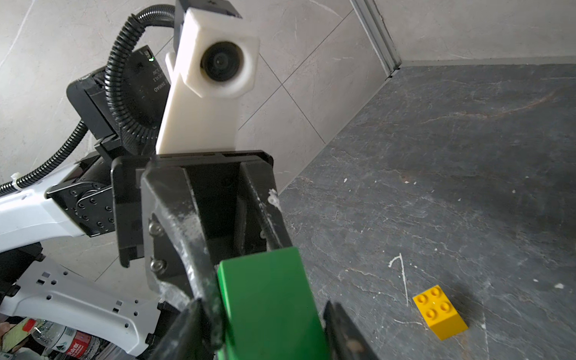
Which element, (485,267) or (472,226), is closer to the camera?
(485,267)

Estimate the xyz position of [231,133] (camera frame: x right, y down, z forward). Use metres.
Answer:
(-0.035, -0.027, 0.154)

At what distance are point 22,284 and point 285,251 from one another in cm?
41.4

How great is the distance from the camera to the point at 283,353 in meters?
0.083

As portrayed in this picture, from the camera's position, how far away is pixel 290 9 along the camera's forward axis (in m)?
0.622

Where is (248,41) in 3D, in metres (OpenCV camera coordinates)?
(-0.019, -0.060, 0.114)

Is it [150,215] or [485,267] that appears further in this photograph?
[485,267]

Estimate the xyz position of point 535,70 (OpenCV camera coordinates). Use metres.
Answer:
(0.395, -0.165, 0.436)

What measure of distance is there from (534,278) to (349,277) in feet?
0.695

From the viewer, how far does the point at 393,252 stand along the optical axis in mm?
402

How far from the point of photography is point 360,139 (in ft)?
2.016

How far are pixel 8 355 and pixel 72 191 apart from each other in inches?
31.20

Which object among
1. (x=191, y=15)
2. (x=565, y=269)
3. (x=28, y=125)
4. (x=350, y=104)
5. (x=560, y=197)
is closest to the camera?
(x=191, y=15)

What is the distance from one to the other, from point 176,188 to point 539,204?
1.337 ft

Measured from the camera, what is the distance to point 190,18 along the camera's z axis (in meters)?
0.105

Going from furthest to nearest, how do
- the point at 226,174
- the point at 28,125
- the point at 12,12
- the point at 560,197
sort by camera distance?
the point at 28,125 > the point at 12,12 > the point at 560,197 > the point at 226,174

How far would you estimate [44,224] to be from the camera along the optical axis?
22.3cm

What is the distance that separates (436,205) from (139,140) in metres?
0.405

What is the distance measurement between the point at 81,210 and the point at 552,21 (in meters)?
0.666

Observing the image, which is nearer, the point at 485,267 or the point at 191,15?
the point at 191,15

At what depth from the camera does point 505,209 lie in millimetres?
347

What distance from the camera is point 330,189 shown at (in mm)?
576

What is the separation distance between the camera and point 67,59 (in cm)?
48.8
